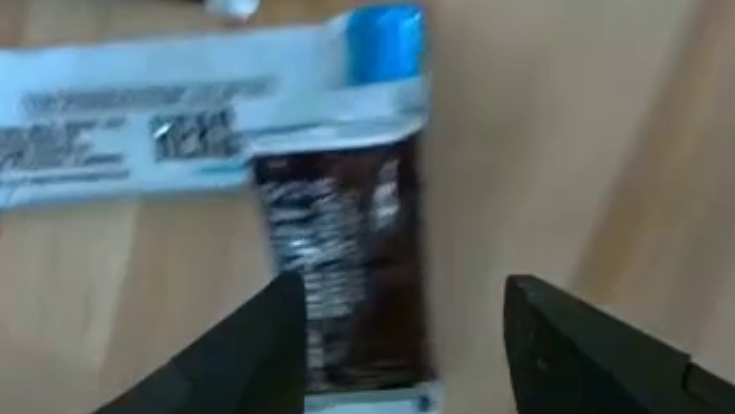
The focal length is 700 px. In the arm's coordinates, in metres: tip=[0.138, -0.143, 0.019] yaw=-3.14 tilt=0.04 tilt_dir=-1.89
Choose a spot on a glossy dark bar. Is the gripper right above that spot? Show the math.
Glossy dark bar: pixel (343, 267)
Where the gripper would land: (396, 244)
Offset right in the image ≈ -0.010 m
Offset up in the image ≈ -0.005 m
Image right, in the arm's axes = (cos(yaw), sin(yaw)) = (cos(-3.14), sin(-3.14)) = (-1.000, -0.002)
Image up, in the arm's axes = (-sin(yaw), cos(yaw)) = (0.002, -1.000)
Move = offset right · image right + offset up · image up = -0.010 · (-1.000, -0.002) + (-0.005) · (0.002, -1.000) = (0.010, 0.005) m
Target = tip + move = (0.138, -0.143) + (0.010, 0.005) = (0.148, -0.138) m
Length of the move = √(0.010² + 0.005²) = 0.011 m
Lined up (within 0.02 m)? 0.011 < 0.02, so yes
